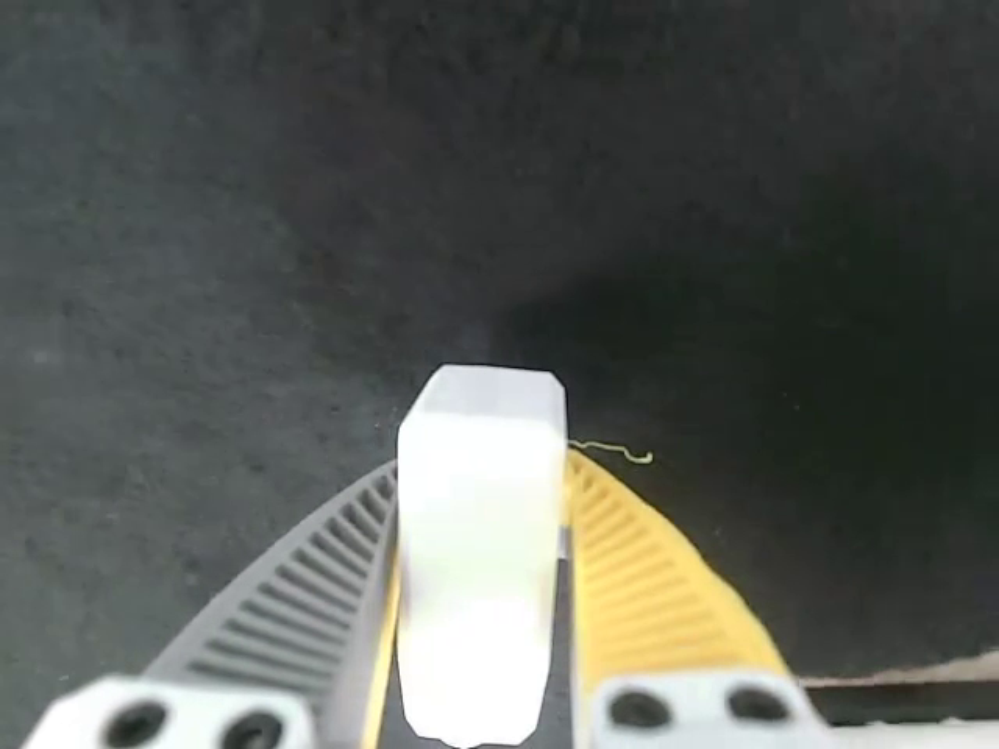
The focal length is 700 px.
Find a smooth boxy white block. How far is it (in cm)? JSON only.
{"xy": [484, 429], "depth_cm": 10.5}
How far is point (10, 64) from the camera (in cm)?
15.0
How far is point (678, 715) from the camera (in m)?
0.074
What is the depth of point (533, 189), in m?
0.138
